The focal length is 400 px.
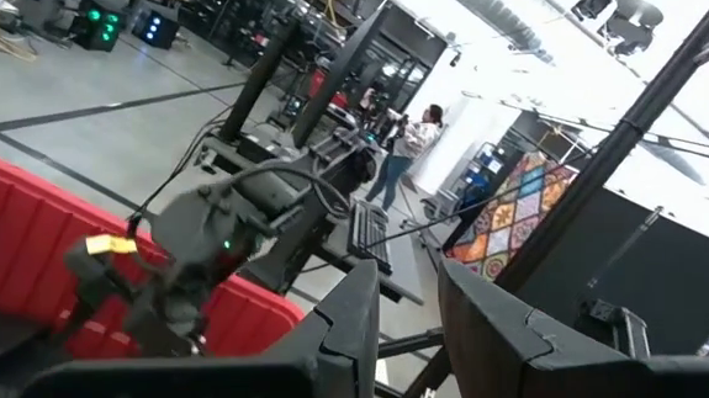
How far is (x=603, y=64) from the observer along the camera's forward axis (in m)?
3.87

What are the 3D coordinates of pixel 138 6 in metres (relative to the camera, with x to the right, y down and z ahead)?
(-2.814, -2.516, 5.323)

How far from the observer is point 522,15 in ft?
12.81

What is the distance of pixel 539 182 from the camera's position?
3.67 metres

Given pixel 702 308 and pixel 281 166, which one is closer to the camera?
pixel 281 166

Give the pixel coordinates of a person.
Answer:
(413, 143)

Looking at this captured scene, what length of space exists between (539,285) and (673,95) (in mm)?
3079

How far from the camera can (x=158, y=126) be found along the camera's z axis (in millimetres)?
3676

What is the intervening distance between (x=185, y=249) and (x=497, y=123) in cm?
533.5

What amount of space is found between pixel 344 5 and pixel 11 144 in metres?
4.22

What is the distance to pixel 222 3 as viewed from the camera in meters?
5.64

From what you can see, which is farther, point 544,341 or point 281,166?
point 281,166

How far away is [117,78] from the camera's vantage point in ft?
13.33

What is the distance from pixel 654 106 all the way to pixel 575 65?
399.2 centimetres

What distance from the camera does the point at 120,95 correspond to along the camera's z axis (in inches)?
147.81

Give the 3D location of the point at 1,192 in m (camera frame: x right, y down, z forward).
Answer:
(-0.383, -0.007, 0.448)

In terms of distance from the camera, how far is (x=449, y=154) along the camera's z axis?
539.2 centimetres

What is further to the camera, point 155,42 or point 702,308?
point 155,42
